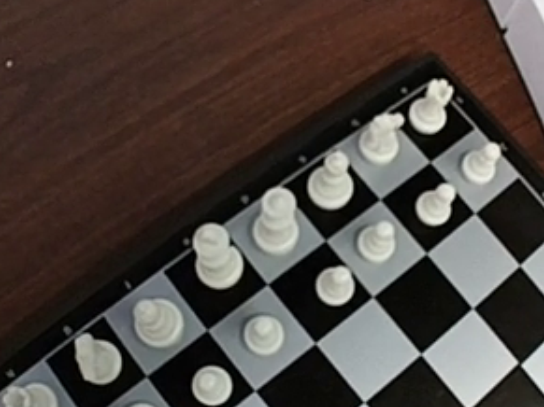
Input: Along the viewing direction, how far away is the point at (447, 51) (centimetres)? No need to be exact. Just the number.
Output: 33
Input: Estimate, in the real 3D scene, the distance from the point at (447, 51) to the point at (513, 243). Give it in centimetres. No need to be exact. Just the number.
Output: 12
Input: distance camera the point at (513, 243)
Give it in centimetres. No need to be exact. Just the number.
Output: 27
